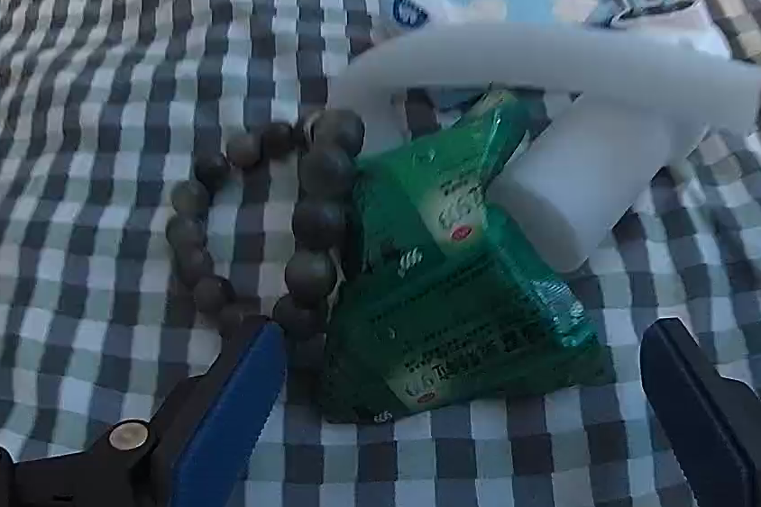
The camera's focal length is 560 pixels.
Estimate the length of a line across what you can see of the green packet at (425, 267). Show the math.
Physical size ≈ 6.1 cm
Opposite edges: (386, 153), (470, 398)
Size in the image = √((470 - 386)² + (398 - 153)²) = 259 px
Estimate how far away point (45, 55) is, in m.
0.190
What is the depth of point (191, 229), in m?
0.149
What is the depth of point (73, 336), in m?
0.127
